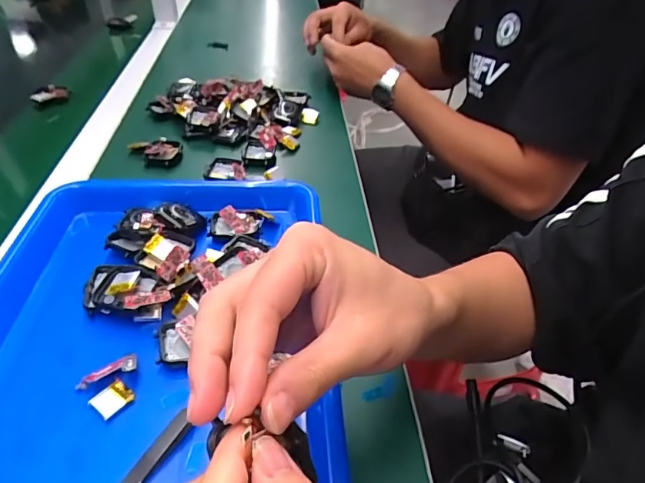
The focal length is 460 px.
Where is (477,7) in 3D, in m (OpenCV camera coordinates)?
(0.242, -0.366, 0.723)

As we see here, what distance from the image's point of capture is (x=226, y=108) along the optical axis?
58.9cm

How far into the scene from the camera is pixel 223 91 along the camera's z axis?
0.620m

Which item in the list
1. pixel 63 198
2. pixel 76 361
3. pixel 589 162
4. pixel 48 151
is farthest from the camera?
pixel 48 151

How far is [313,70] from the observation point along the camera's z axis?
76.6cm

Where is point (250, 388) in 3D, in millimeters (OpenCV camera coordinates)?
(-26, 54, 169)

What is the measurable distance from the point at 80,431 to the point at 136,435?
35 mm

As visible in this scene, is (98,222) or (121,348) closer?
(121,348)

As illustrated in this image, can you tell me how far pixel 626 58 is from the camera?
0.469 meters

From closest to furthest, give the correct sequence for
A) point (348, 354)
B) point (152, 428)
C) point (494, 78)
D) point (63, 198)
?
point (348, 354) < point (152, 428) < point (63, 198) < point (494, 78)

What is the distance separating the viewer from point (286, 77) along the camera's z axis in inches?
30.97

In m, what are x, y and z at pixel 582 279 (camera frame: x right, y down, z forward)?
(0.183, 0.027, 0.326)

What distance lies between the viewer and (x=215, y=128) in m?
0.562

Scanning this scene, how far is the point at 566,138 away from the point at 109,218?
1.622 feet

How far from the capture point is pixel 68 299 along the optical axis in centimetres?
36.1

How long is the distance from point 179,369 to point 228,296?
138 millimetres

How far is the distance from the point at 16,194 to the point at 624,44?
1.211m

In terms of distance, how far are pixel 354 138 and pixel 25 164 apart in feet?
3.986

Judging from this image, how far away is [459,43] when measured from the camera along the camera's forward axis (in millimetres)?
801

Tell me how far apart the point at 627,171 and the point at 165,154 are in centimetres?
45.5

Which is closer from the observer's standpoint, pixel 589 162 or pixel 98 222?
pixel 98 222

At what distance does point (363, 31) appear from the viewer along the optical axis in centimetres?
74.0

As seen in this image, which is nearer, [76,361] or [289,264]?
[289,264]
